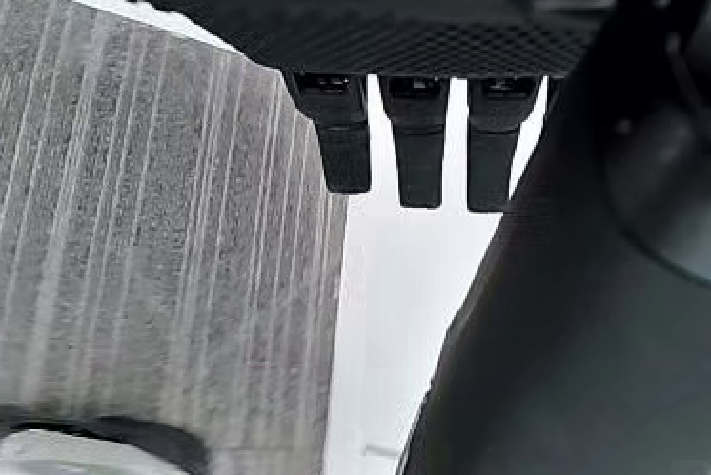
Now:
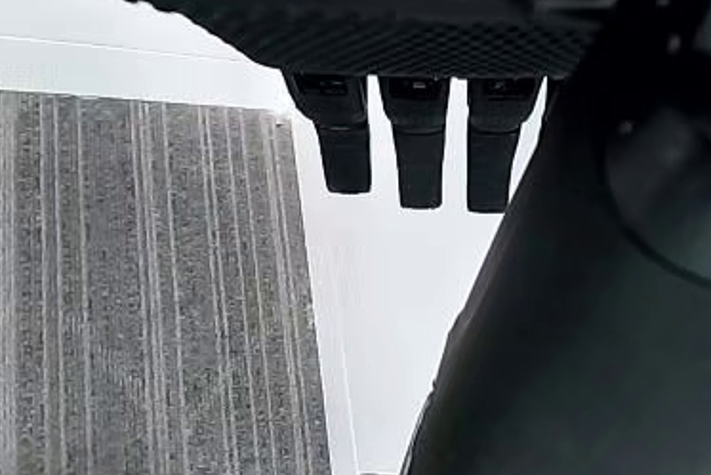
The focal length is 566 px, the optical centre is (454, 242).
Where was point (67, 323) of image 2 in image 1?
[114, 244]
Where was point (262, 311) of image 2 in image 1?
[293, 274]
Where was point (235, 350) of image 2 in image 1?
[262, 304]
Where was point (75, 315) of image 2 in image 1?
[123, 238]
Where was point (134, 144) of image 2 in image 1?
[210, 89]
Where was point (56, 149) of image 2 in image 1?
[137, 77]
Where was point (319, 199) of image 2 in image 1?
hidden
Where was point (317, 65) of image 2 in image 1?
on the gripper
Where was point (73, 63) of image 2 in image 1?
hidden
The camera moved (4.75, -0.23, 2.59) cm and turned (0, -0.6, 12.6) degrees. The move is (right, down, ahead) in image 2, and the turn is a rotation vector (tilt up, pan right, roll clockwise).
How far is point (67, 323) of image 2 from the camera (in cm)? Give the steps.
In image 1: (114, 244)
Lens distortion: small
Without the rotation = (114, 244) rotated by (0, 0.6, -12.6) degrees = (131, 317)
Disparity in x = 131 - 67 = 64 px
Pixels from centre = 131 - 454 = -323 px
Depth = (focal length * move right - pixels from centre * move ahead) / disparity = (566 * 4.75 - (-323) * 2.59) / 64 = (2688.5 - (-836.57)) / 64 = 3525.07 / 64 = 55.1 cm
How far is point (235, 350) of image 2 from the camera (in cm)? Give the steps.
In image 1: (262, 304)
Lens distortion: small
Without the rotation = (262, 304) rotated by (0, 0.6, -12.6) degrees = (287, 343)
Disparity in x = 287 - 235 = 52 px
Pixels from centre = 287 - 454 = -167 px
Depth = (focal length * move right - pixels from centre * move ahead) / disparity = (566 * 4.75 - (-167) * 2.59) / 52 = (2688.5 - (-432.53)) / 52 = 3121.03 / 52 = 60.0 cm
